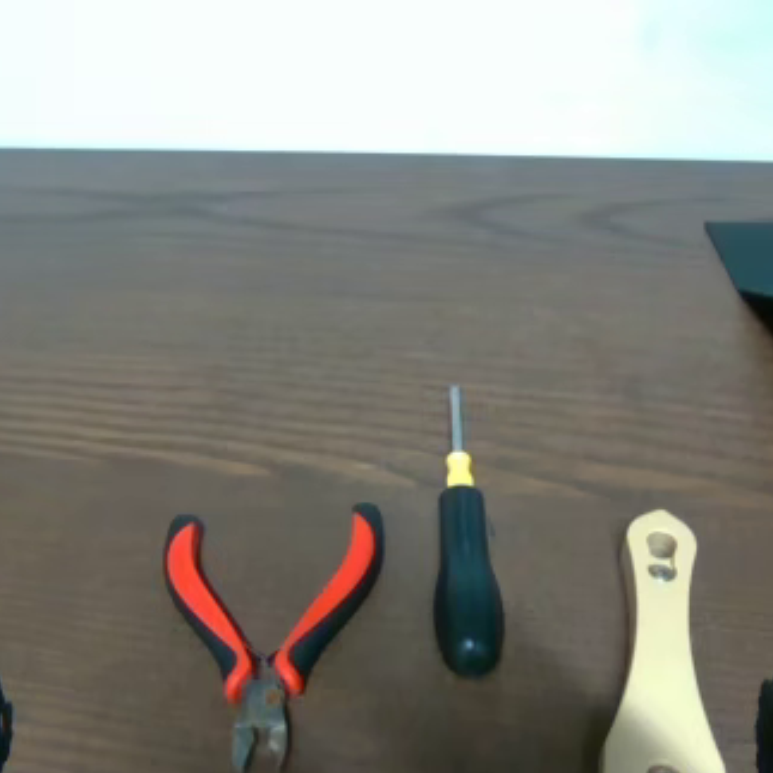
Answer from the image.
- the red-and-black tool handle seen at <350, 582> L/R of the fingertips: left
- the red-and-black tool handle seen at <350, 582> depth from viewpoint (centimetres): 28
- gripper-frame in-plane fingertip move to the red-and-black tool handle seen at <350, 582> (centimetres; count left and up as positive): 1, -10
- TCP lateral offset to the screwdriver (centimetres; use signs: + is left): -3
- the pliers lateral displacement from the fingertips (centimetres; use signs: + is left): 4
